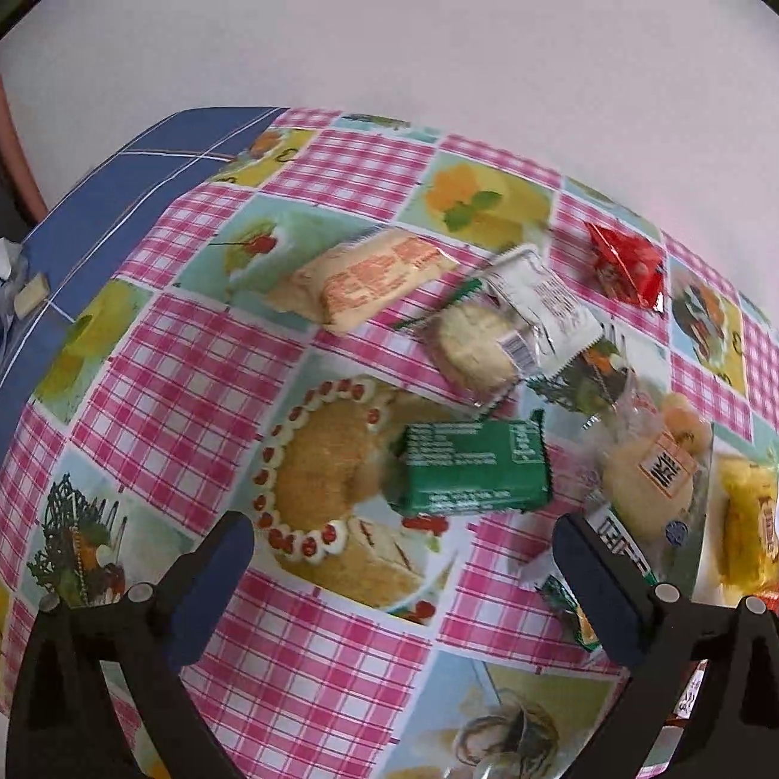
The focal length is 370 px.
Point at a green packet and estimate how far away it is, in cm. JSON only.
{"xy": [480, 466], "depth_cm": 16.4}
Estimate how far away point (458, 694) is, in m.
0.143
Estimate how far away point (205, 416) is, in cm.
18.5
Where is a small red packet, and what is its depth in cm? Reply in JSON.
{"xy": [630, 271], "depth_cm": 20.7}
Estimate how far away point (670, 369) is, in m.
0.233
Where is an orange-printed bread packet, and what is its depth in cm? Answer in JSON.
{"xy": [360, 277], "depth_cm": 19.0}
